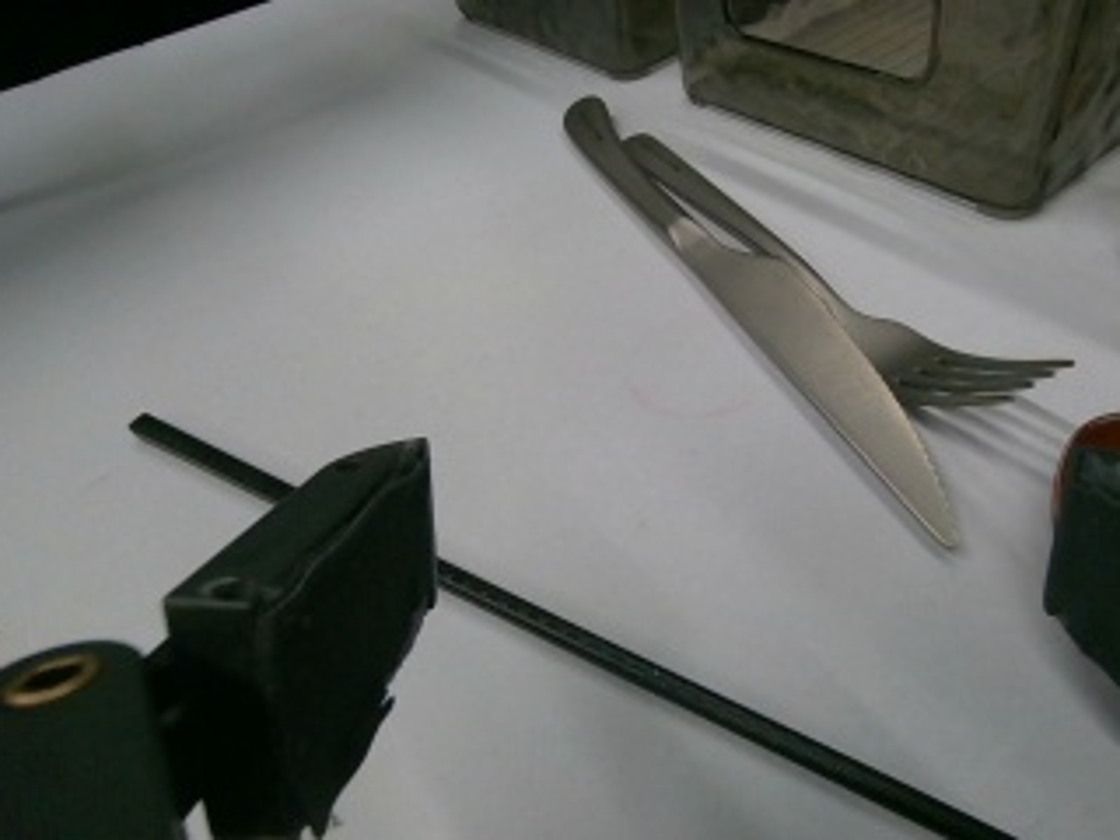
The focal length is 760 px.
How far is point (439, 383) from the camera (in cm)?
20.9
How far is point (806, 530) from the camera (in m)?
0.158
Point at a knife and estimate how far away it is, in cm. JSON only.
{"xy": [785, 320], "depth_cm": 19.7}
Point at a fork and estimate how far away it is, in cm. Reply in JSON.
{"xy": [939, 376], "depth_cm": 17.7}
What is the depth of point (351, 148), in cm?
32.1
